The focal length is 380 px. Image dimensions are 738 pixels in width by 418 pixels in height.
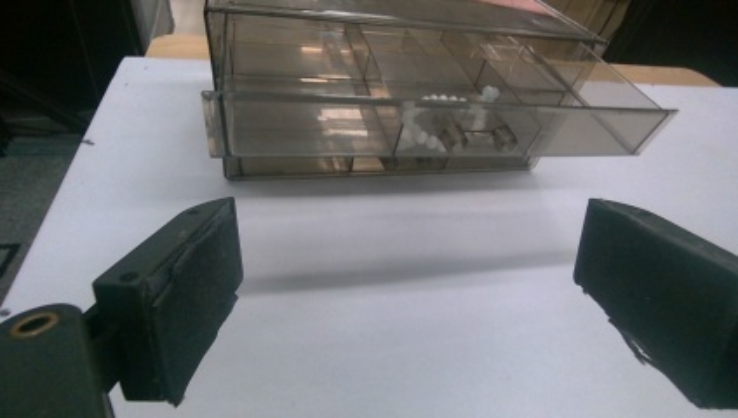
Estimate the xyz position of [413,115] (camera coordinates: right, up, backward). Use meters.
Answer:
(0.018, 0.039, -0.158)

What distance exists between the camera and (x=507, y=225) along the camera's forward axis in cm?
25.7

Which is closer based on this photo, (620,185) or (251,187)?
(251,187)

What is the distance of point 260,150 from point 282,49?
0.08 m

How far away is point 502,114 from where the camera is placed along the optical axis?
0.543 ft

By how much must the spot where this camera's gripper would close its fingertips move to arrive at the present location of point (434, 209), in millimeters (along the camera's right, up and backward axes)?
(34, 2, -144)

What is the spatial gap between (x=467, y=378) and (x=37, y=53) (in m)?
1.37

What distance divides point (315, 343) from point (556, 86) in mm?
219

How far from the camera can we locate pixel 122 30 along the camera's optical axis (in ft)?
3.53

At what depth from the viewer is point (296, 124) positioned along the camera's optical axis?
15.0 cm

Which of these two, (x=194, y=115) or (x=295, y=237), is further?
(x=194, y=115)

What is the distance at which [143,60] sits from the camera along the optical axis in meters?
0.33

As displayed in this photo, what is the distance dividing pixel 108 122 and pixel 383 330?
0.785 feet

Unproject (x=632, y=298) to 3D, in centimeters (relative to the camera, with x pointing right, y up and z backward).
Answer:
(5.8, -2.0, -8.2)

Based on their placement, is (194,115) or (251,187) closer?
(251,187)

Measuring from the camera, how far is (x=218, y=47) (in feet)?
0.58

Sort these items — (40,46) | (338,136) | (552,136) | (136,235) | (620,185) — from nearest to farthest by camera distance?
(338,136) < (552,136) < (136,235) < (620,185) < (40,46)

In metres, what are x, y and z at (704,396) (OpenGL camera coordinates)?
(0.060, -0.034, -0.068)

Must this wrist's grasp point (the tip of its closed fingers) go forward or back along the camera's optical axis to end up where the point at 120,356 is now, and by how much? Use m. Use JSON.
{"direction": "back", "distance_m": 0.049}

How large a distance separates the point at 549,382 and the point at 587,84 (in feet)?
0.59

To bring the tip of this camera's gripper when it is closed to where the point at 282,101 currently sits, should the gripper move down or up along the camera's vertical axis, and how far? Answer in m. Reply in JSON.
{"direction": "up", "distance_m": 0.041}

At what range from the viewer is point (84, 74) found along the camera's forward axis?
1090 mm

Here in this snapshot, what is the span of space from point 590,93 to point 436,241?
13.4 centimetres

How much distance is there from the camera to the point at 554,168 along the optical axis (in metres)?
0.31

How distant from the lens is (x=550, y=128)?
0.18 meters

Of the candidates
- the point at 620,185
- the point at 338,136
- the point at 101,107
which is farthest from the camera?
the point at 620,185

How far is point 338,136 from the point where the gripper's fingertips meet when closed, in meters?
0.06
